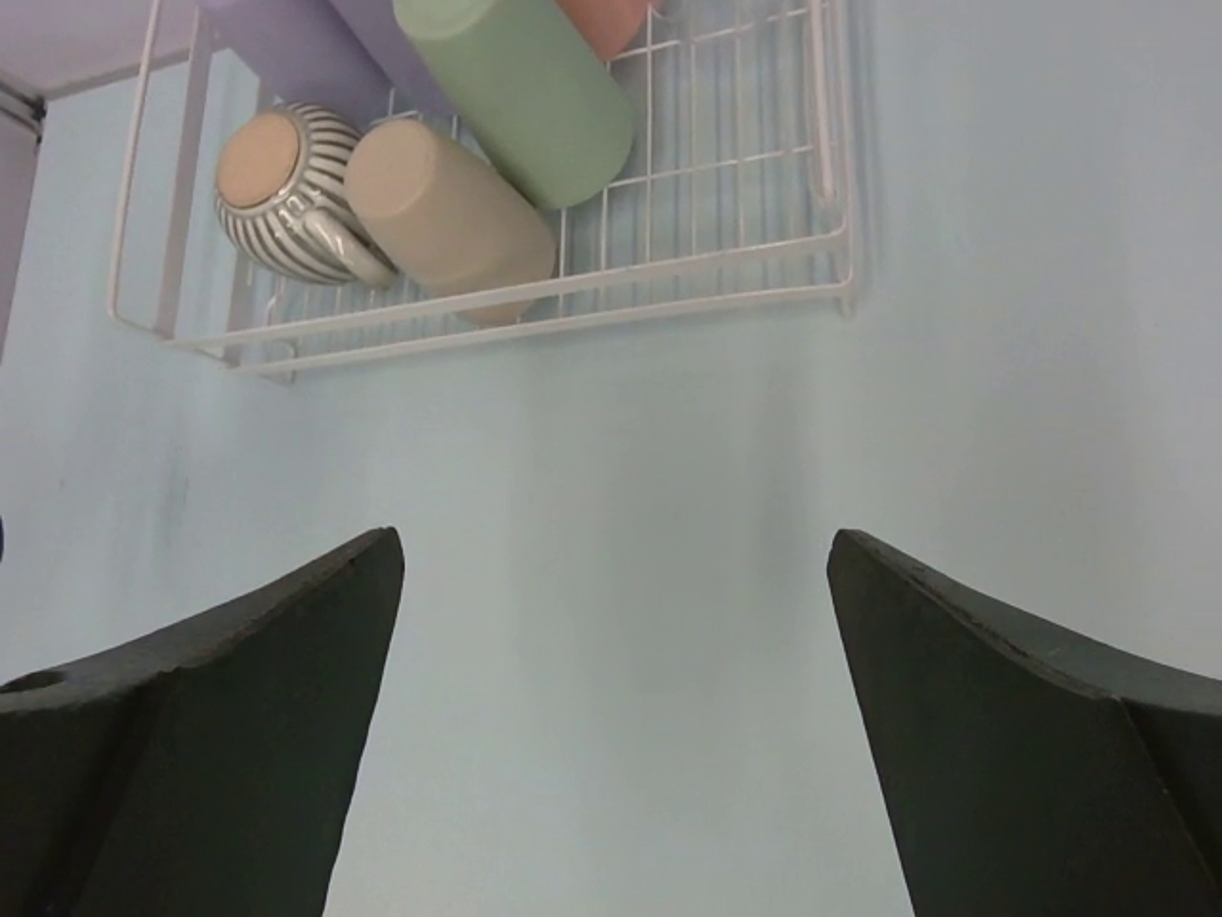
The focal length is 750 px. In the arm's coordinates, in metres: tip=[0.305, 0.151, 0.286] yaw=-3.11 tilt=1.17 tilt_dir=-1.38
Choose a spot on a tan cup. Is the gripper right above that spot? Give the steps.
Tan cup: pixel (430, 201)
Going straight down, the gripper lands at: (803, 611)
Error right in the image: about -0.134 m
Error up in the image: about 0.181 m
Image right, in the arm's axes = (cos(yaw), sin(yaw)) = (cos(-3.11), sin(-3.11)) = (-1.000, -0.032)
Image up, in the arm's axes = (-sin(yaw), cos(yaw)) = (0.032, -1.000)
Move = error right * image right + error up * image up = -0.134 * (-1.000, -0.032) + 0.181 * (0.032, -1.000) = (0.140, -0.177) m
Target = tip + move = (0.305, 0.151) + (0.140, -0.177) = (0.445, -0.026) m
Length of the move = sqrt(0.140^2 + (-0.177)^2) = 0.226 m
Lined up (within 0.02 m)? 0.226 >= 0.02, so no
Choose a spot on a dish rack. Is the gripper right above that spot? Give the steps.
Dish rack: pixel (728, 211)
Going straight down, the gripper lands at: (803, 611)
Error right in the image: about -0.026 m
Error up in the image: about 0.233 m
Image right, in the arm's axes = (cos(yaw), sin(yaw)) = (cos(-3.11), sin(-3.11)) = (-1.000, -0.032)
Image up, in the arm's axes = (-sin(yaw), cos(yaw)) = (0.032, -1.000)
Move = error right * image right + error up * image up = -0.026 * (-1.000, -0.032) + 0.233 * (0.032, -1.000) = (0.033, -0.232) m
Target = tip + move = (0.305, 0.151) + (0.033, -0.232) = (0.338, -0.081) m
Length of the move = sqrt(0.033^2 + (-0.232)^2) = 0.234 m
Lined up (within 0.02 m)? 0.234 >= 0.02, so no
